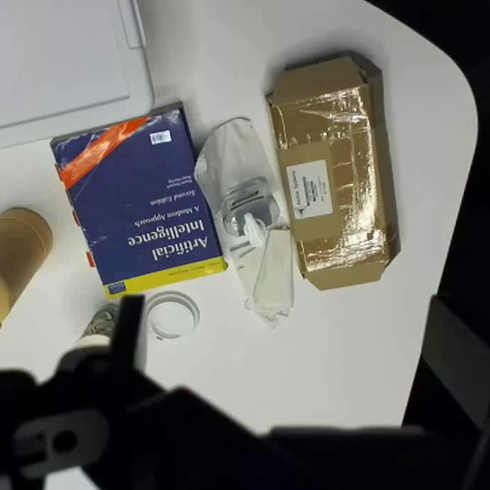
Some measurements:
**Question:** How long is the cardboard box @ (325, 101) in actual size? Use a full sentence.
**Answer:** Physically, the cardboard box @ (325, 101) is about 309 millimeters in length.

